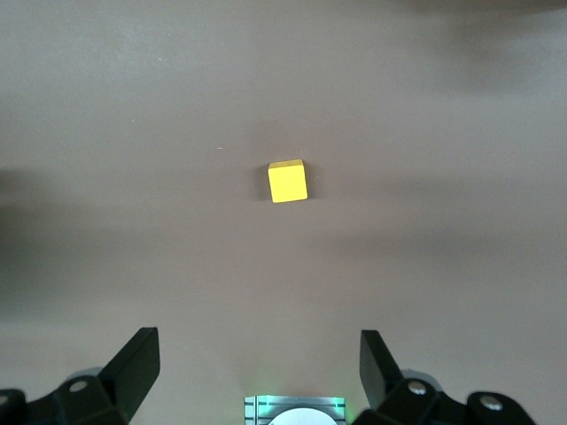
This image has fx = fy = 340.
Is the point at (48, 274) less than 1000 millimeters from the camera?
Yes.
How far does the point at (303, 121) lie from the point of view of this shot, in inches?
I'd estimate 19.6 inches.
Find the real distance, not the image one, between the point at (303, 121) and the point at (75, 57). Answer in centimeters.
Estimated: 32.9 centimeters.
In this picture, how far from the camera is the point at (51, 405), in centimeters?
10.0 centimeters, roughly.
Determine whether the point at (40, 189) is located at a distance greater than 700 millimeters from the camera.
No.
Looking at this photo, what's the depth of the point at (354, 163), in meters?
Its depth is about 0.515 meters.
